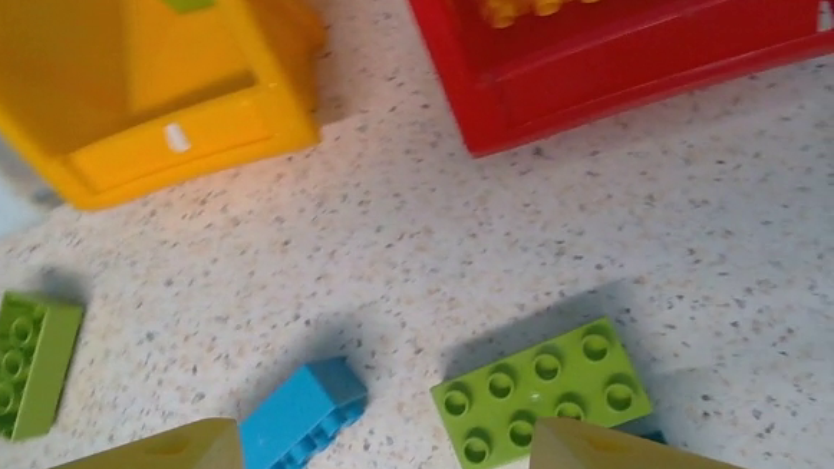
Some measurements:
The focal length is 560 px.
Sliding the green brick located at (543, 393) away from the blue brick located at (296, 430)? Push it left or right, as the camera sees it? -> Right.
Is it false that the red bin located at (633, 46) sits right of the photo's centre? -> No.
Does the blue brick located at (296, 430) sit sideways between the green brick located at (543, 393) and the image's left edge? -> Yes.
